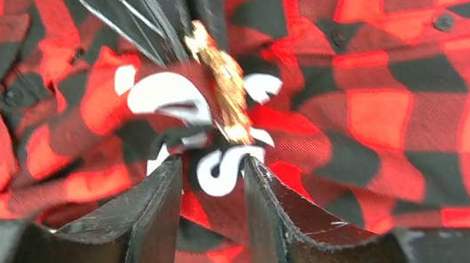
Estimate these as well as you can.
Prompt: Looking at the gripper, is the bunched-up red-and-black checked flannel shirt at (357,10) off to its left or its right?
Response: right

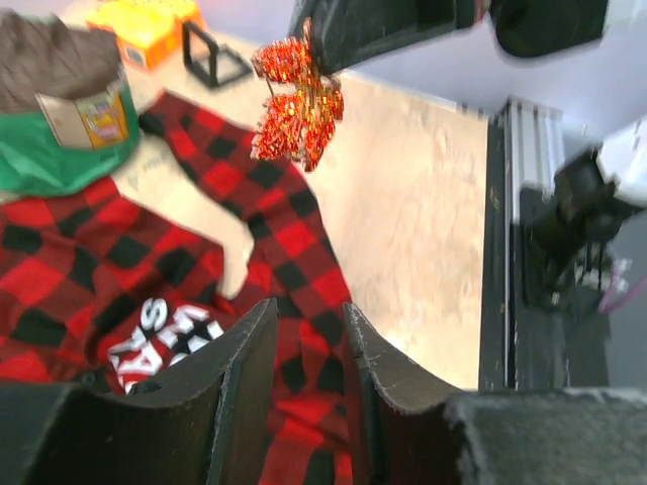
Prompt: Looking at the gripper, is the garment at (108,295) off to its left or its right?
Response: left

